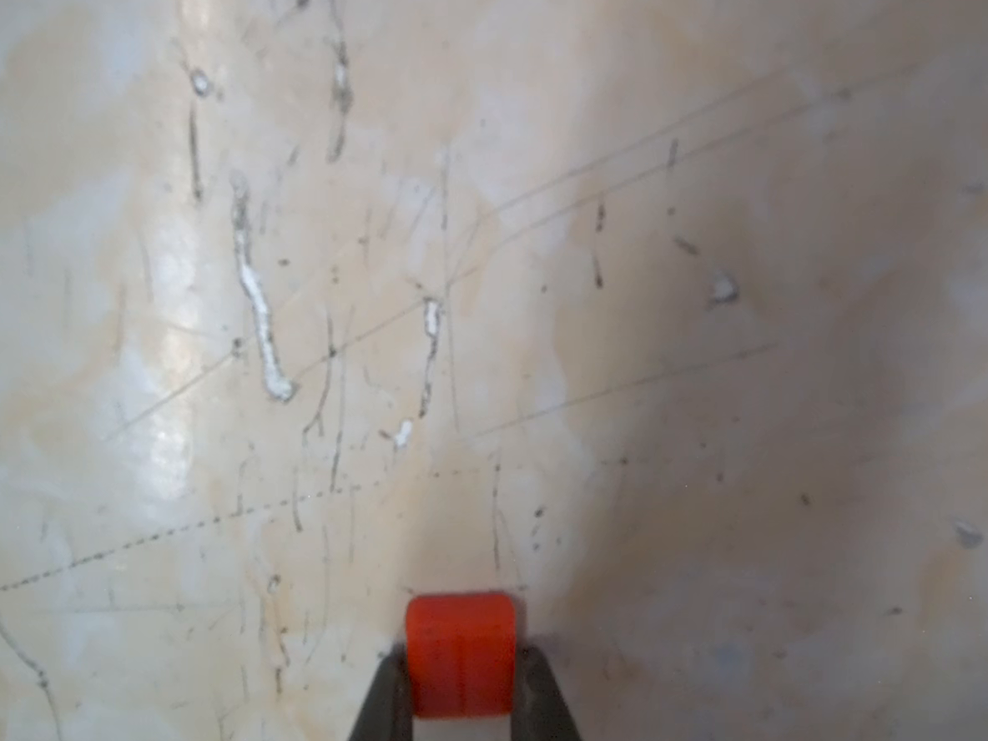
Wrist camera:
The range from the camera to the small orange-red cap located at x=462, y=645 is nine centimetres.
